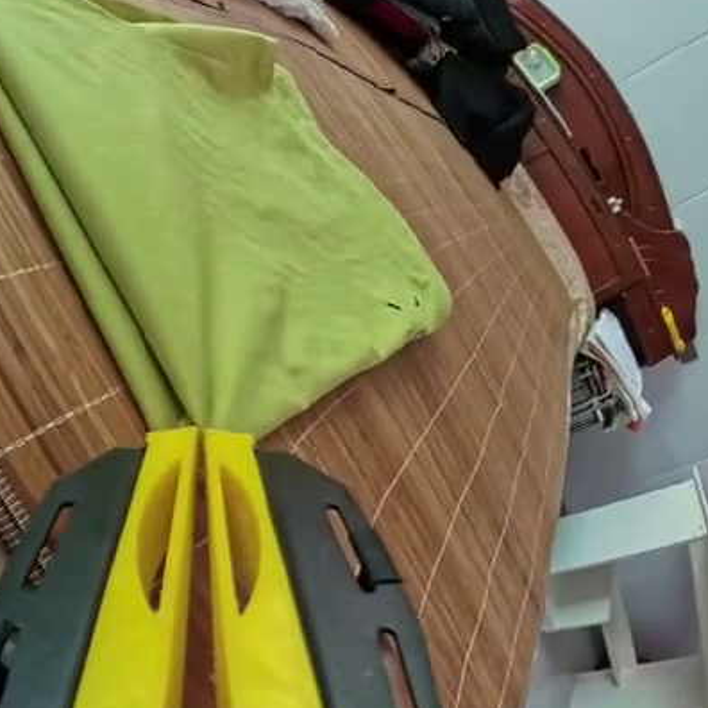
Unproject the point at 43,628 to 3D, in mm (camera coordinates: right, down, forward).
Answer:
(-44, 39, 55)

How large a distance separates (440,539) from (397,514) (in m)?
0.059

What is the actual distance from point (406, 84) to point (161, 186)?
127.7 cm

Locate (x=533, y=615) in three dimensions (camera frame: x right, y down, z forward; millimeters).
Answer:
(191, 242, 444)

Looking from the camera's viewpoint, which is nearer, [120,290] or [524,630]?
[120,290]

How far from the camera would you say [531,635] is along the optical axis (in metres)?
0.425

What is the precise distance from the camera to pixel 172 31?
0.327 meters

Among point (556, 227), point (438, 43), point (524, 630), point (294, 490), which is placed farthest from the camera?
point (556, 227)

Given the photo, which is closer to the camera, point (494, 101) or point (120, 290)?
point (120, 290)

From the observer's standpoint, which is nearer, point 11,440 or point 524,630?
point 11,440

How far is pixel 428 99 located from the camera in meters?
1.472

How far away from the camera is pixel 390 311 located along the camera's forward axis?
1.341 feet

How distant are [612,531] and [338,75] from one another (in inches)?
69.67

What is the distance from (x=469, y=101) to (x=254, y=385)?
1607 mm

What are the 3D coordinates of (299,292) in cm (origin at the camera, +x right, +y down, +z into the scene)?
(-3.3, -3.9, 31.9)

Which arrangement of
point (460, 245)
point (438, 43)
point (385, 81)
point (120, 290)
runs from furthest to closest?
1. point (438, 43)
2. point (385, 81)
3. point (460, 245)
4. point (120, 290)

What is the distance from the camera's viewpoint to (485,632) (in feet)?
1.151

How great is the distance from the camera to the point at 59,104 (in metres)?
0.200

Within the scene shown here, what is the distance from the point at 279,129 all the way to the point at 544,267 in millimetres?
1395

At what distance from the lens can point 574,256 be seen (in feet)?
6.218

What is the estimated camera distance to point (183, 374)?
181mm

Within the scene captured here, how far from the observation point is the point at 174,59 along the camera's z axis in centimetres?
32.9

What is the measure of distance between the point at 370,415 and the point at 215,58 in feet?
1.014
